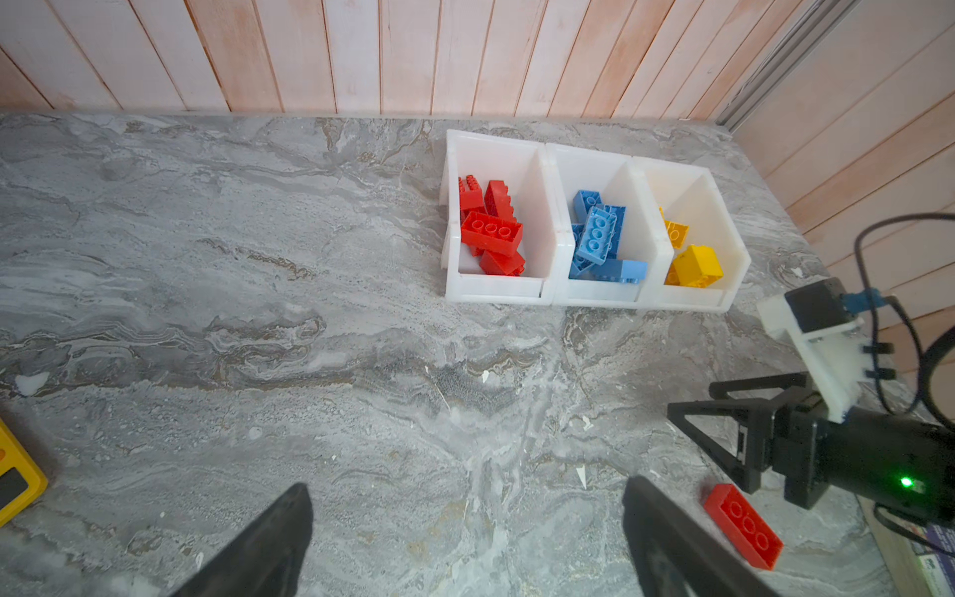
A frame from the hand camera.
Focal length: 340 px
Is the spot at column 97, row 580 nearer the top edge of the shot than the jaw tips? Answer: No.
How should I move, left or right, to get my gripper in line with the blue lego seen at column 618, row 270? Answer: Going by the photo, right.
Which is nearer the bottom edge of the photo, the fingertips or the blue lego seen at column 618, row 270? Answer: The fingertips are closer to the bottom edge than the blue lego seen at column 618, row 270.
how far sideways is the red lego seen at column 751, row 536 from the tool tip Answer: Just about 27.5 cm right.
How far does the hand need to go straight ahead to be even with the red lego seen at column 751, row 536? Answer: 13.1 cm forward.
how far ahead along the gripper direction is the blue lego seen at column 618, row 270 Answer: 29.4 cm along the approach axis.
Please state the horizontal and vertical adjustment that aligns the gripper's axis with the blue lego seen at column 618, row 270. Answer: Move the gripper 17.5 cm right and 4.7 cm down.
